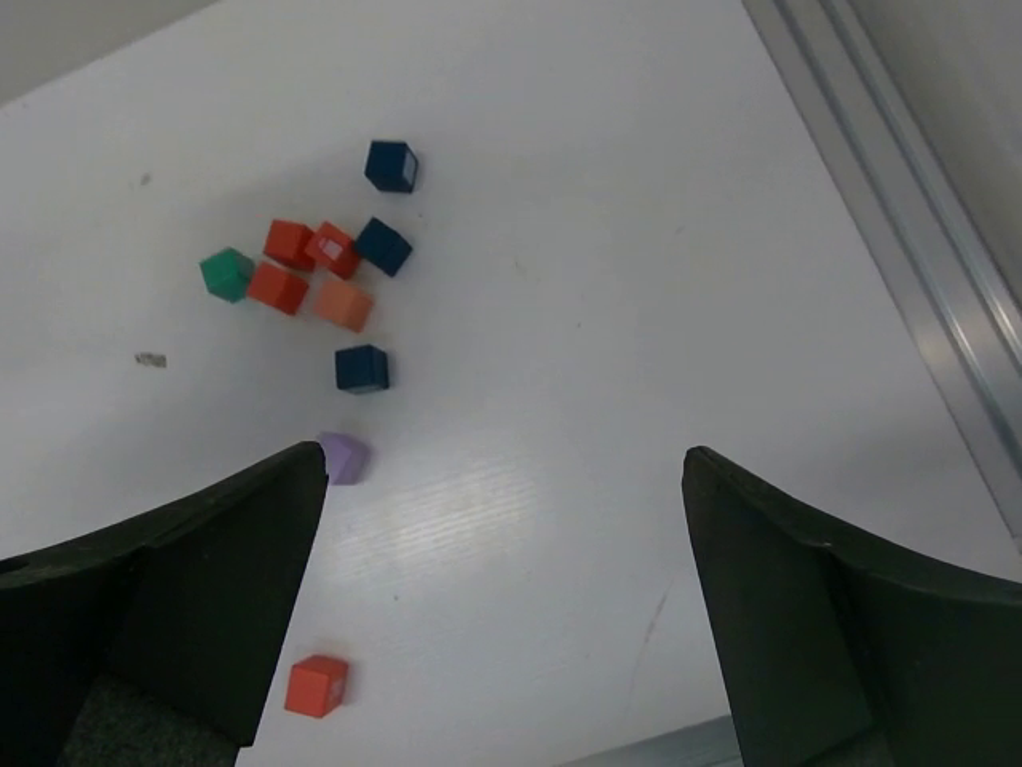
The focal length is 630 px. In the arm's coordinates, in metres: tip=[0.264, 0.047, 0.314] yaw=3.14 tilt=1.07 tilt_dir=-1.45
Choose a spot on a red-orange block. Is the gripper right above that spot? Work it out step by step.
Red-orange block: pixel (316, 679)
Going straight down, the gripper lands at: (612, 487)
Error right in the image ≈ -0.199 m
Error up in the image ≈ -0.131 m
Image right, in the arm's axes = (cos(yaw), sin(yaw)) = (cos(3.14), sin(3.14)) = (-1.000, 0.002)
Image up, in the arm's axes = (-sin(yaw), cos(yaw)) = (-0.002, -1.000)
Move = error right · image right + error up · image up = -0.199 · (-1.000, 0.002) + (-0.131) · (-0.002, -1.000) = (0.199, 0.131) m
New position = tip + move = (0.264, 0.047) + (0.199, 0.131) = (0.463, 0.178) m
Length of the move = √(0.199² + 0.131²) = 0.238 m
Lined up (within 0.02 m)? 0.238 ≥ 0.02, so no
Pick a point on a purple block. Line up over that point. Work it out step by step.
Purple block: pixel (345, 454)
Going straight down, the gripper lands at: (612, 487)
Error right in the image ≈ -0.185 m
Error up in the image ≈ 0.022 m
Image right, in the arm's axes = (cos(yaw), sin(yaw)) = (cos(3.14), sin(3.14)) = (-1.000, 0.002)
Image up, in the arm's axes = (-sin(yaw), cos(yaw)) = (-0.002, -1.000)
Move = error right · image right + error up · image up = -0.185 · (-1.000, 0.002) + 0.022 · (-0.002, -1.000) = (0.185, -0.022) m
New position = tip + move = (0.264, 0.047) + (0.185, -0.022) = (0.449, 0.025) m
Length of the move = √(0.185² + (-0.022)²) = 0.186 m
Lined up before the move (within 0.02 m)? 0.186 ≥ 0.02, so no
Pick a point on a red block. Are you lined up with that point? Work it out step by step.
Red block: pixel (289, 238)
Going straight down, the gripper lands at: (612, 487)
Error right in the image ≈ -0.240 m
Error up in the image ≈ 0.189 m
Image right, in the arm's axes = (cos(yaw), sin(yaw)) = (cos(3.14), sin(3.14)) = (-1.000, 0.002)
Image up, in the arm's axes = (-sin(yaw), cos(yaw)) = (-0.002, -1.000)
Move = error right · image right + error up · image up = -0.240 · (-1.000, 0.002) + 0.189 · (-0.002, -1.000) = (0.240, -0.189) m
New position = tip + move = (0.264, 0.047) + (0.240, -0.189) = (0.504, -0.142) m
Length of the move = √(0.240² + (-0.189)²) = 0.305 m
Lined up (within 0.02 m)? 0.305 ≥ 0.02, so no
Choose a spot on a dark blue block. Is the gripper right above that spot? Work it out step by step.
Dark blue block: pixel (392, 166)
Going straight down, the gripper lands at: (612, 487)
Error right in the image ≈ -0.159 m
Error up in the image ≈ 0.242 m
Image right, in the arm's axes = (cos(yaw), sin(yaw)) = (cos(3.14), sin(3.14)) = (-1.000, 0.002)
Image up, in the arm's axes = (-sin(yaw), cos(yaw)) = (-0.002, -1.000)
Move = error right · image right + error up · image up = -0.159 · (-1.000, 0.002) + 0.242 · (-0.002, -1.000) = (0.159, -0.242) m
New position = tip + move = (0.264, 0.047) + (0.159, -0.242) = (0.423, -0.195) m
Length of the move = √(0.159² + (-0.242)²) = 0.290 m
Lined up (within 0.02 m)? 0.290 ≥ 0.02, so no
